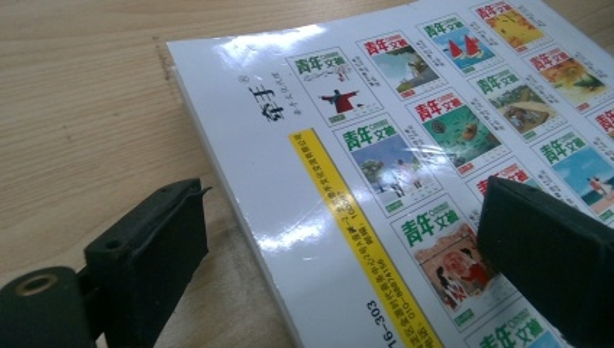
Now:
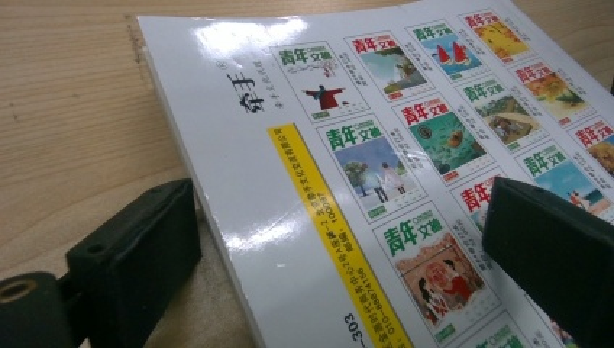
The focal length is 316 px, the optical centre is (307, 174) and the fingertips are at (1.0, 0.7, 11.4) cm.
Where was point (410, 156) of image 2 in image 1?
[424, 152]
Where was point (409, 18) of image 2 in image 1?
[419, 15]
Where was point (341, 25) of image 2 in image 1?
[352, 29]
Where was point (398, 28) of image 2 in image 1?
[409, 26]
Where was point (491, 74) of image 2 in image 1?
[505, 65]
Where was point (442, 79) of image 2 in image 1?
[454, 73]
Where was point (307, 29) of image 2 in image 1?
[320, 37]
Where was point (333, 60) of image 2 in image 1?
[346, 64]
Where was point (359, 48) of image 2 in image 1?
[371, 50]
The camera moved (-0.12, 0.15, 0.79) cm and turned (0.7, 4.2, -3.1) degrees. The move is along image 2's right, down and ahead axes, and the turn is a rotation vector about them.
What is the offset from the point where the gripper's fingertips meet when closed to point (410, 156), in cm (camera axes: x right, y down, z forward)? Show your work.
In image 1: (424, 152)
Lens distortion: small
With the camera's turn undone = (424, 152) rotated by (-0.7, -4.2, 3.1) degrees = (399, 162)
Shift in x = 399 - 410 = -11 px
Pixels from centre = 399 - 307 = 92 px
Depth = (focal length · move right - pixels from centre · move ahead) / shift = (316 · (-0.12) - 92 · 0.79) / (-11) = (-37.92 - 72.68) / (-11) = -110.6 / (-11) = 10.1 cm
Right of the camera = (x - centre x) · depth / focal length = (410 - 307) · 10.1 / 316 = 3.3 cm
Down from the camera = (y - centre y) · depth / focal length = (156 - 174) · 10.1 / 316 = -0.6 cm
Offset = (right, down, depth) - fingertips = (3.3, -0.6, 10.1) - (1.0, 0.7, 11.4) = (2.3, -1.3, -1.3) cm
If I closed now, would that point be between the fingertips? maybe
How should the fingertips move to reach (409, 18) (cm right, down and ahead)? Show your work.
In image 1: (419, 15)
Lens distortion: small
With the camera's turn undone = (419, 15) rotated by (-0.7, -4.2, 3.1) degrees = (401, 29)
Shift in y = 29 - 18 = 11 px
Pixels from centre = 29 - 174 = -145 px
Depth = (focal length · move down - pixels from centre · move ahead) / shift = (316 · 0.15 - (-145) · 0.79) / 11 = (47.4 - (-114.55)) / 11 = 161.95 / 11 = 14.7 cm
Right of the camera = (x - centre x) · depth / focal length = (409 - 307) · 14.7 / 316 = 4.7 cm
Down from the camera = (y - centre y) · depth / focal length = (18 - 174) · 14.7 / 316 = -7.3 cm
Offset = (right, down, depth) - fingertips = (4.7, -7.3, 14.7) - (1.0, 0.7, 11.4) = (3.7, -8.0, 3.3) cm
If I closed now, would that point be between the fingertips? no
